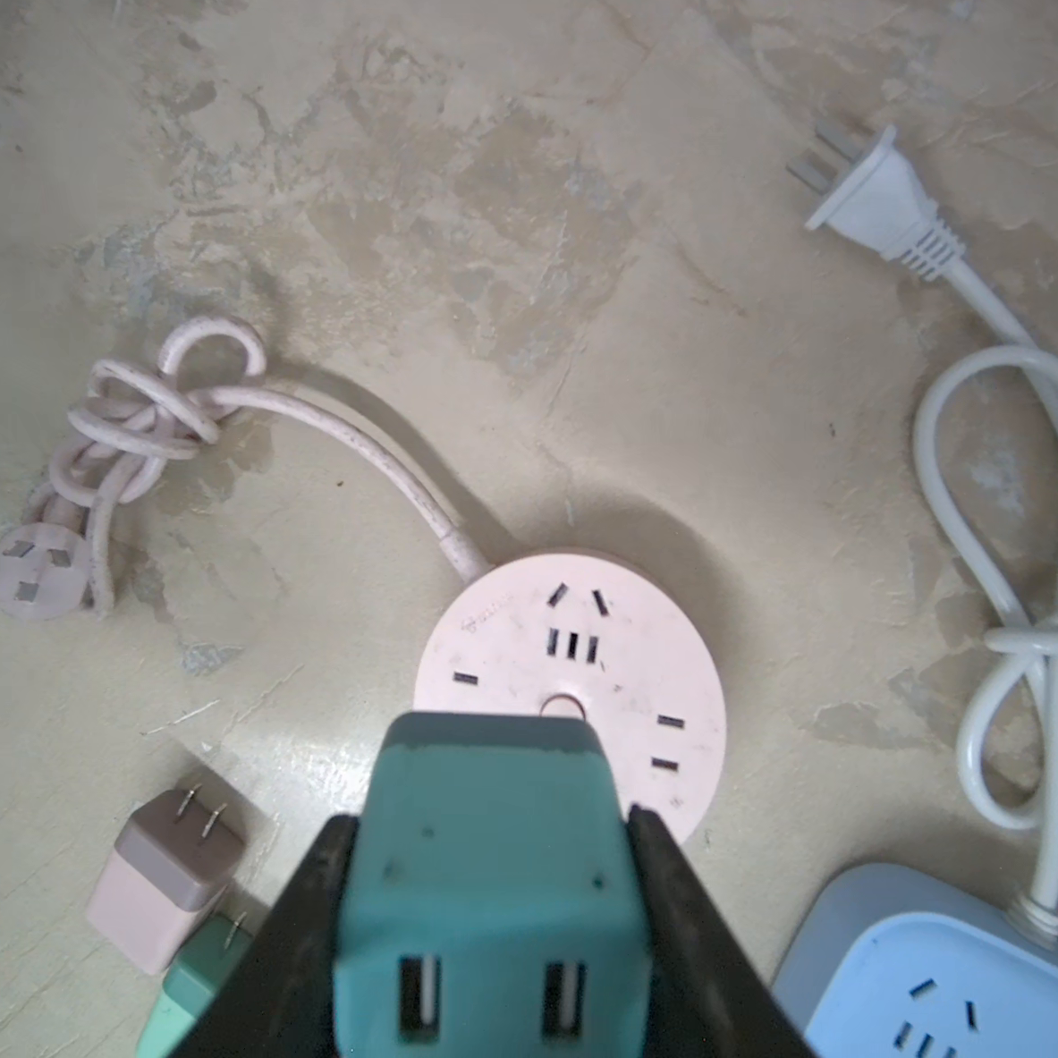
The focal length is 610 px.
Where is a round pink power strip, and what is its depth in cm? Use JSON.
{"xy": [566, 639], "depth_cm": 19.3}
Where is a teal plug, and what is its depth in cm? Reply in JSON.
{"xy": [215, 948], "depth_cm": 23.2}
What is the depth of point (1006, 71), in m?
0.196
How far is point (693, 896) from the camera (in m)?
0.075
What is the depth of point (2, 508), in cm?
26.7
